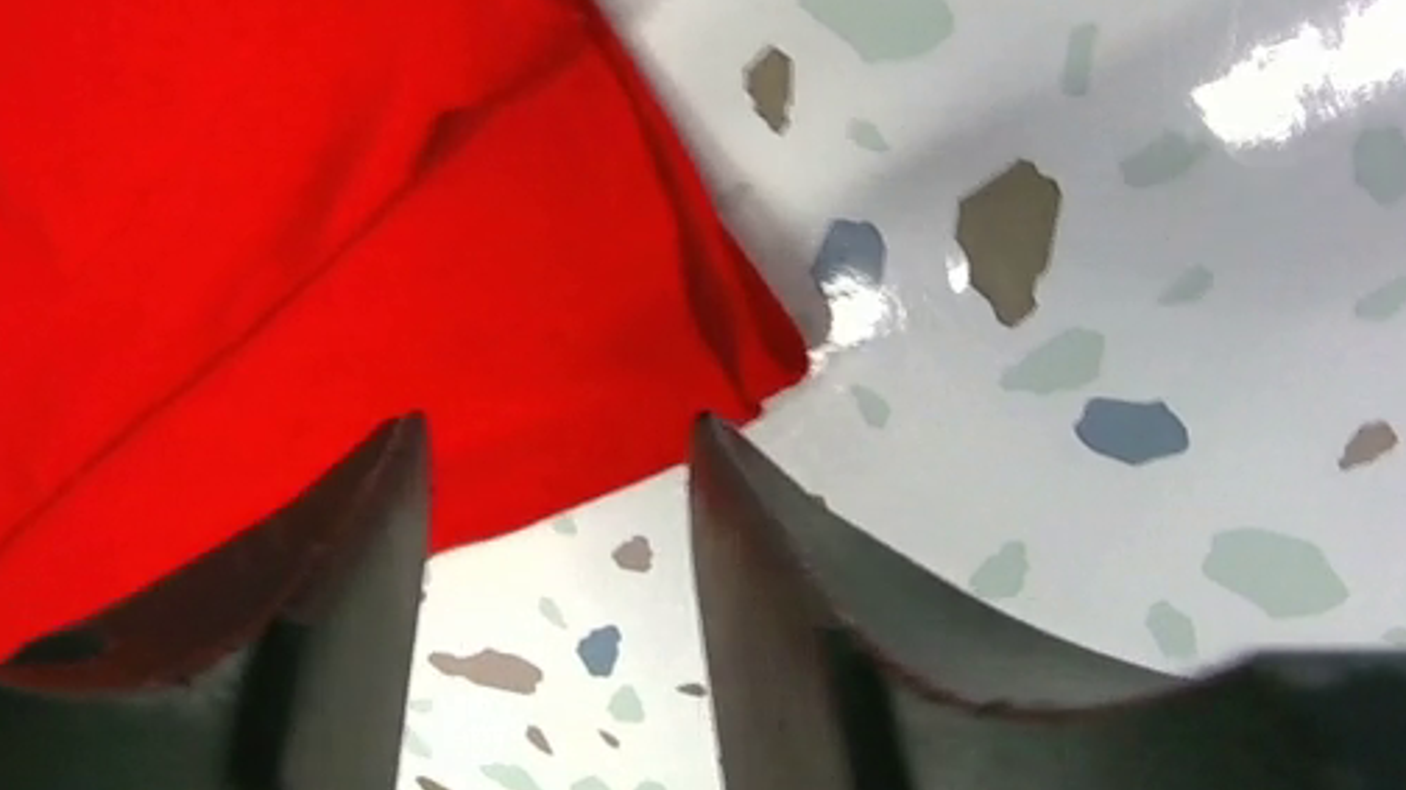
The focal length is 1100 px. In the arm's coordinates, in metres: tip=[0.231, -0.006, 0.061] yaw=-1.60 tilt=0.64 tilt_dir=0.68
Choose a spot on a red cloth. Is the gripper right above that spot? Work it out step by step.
Red cloth: pixel (149, 115)
Where the gripper would land: (692, 295)
Error right in the picture ≈ -0.123 m
Error up in the picture ≈ 0.019 m
Picture right, in the arm's axes = (cos(yaw), sin(yaw)) = (cos(-1.60), sin(-1.60)) = (-0.029, -1.000)
Picture up, in the arm's axes = (-sin(yaw), cos(yaw)) = (1.000, -0.029)
Move = error right × picture right + error up × picture up = -0.123 × (-0.029, -1.000) + 0.019 × (1.000, -0.029) = (0.023, 0.122) m
Target = tip + move = (0.231, -0.006) + (0.023, 0.122) = (0.254, 0.116) m
Length of the move = √(0.023² + 0.122²) = 0.124 m
Lined up (within 0.02 m)? 0.124 ≥ 0.02, so no
